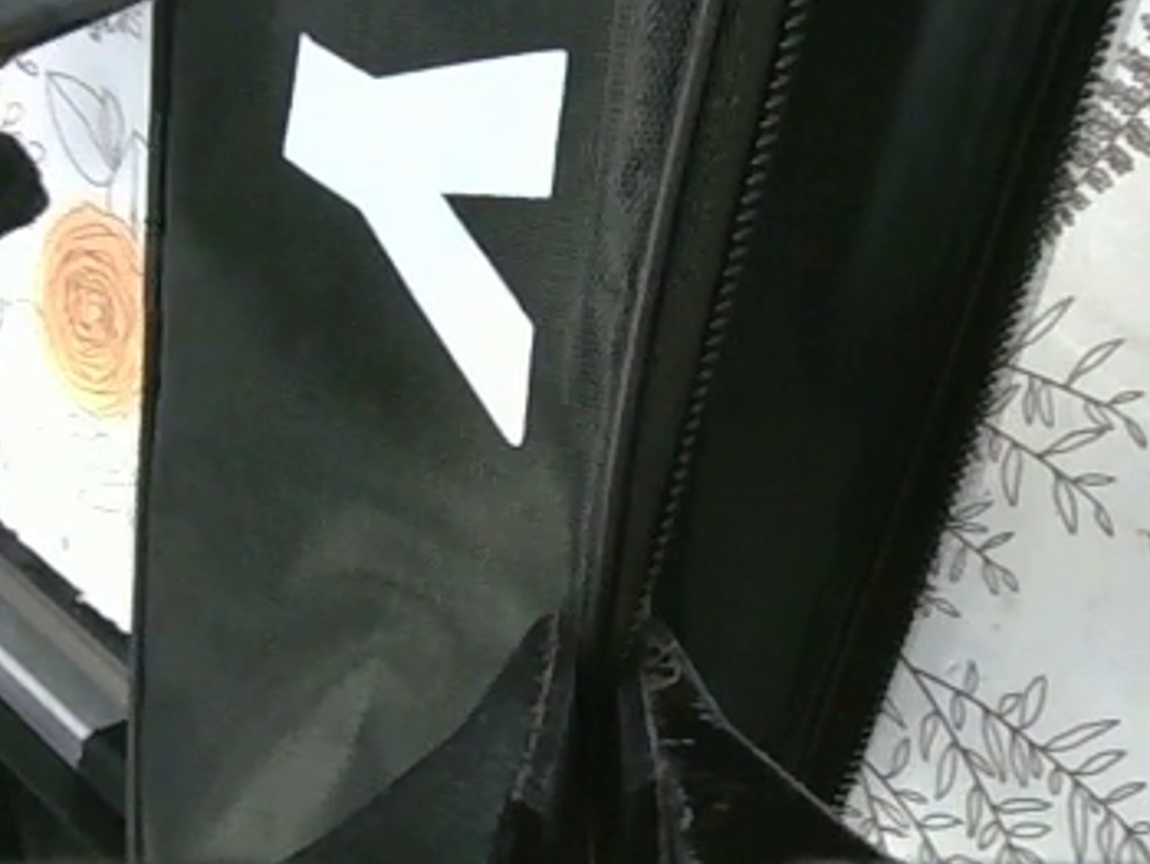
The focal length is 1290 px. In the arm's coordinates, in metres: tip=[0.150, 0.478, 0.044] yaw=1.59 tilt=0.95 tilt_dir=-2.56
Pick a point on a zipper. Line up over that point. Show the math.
Zipper: at (711, 248)
Going straight down, the gripper lands at: (716, 617)
Offset right in the picture ≈ 0.021 m
Offset up in the picture ≈ 0.046 m
Picture right, in the arm's axes = (cos(yaw), sin(yaw)) = (cos(1.59), sin(1.59)) = (-0.019, 1.000)
Picture up, in the arm's axes = (-sin(yaw), cos(yaw)) = (-1.000, -0.019)
Move = offset right * picture right + offset up * picture up = 0.021 * (-0.019, 1.000) + 0.046 * (-1.000, -0.019) = (-0.046, 0.020) m
Target = tip + move = (0.150, 0.478) + (-0.046, 0.020) = (0.104, 0.498) m
Distance to move = sqrt((-0.046)^2 + 0.020^2) = 0.050 m
Lined up to begin with (within 0.02 m)? 0.050 >= 0.02, so no
